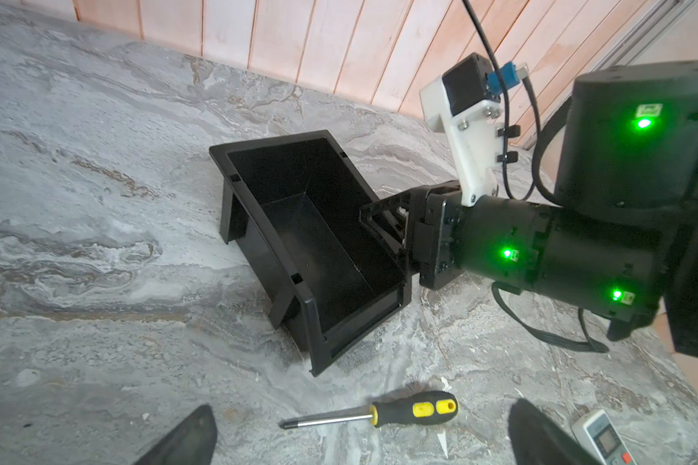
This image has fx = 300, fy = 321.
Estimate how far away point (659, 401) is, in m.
0.428
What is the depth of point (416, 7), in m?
0.445
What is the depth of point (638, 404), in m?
0.405
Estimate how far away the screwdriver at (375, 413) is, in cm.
25.5
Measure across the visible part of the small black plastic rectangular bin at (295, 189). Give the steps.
Real span ~ 13.0 cm
Edge pixels: (252, 268), (376, 196)
Apparent span = sqrt((376 - 252)**2 + (268 - 196)**2) = 143 px
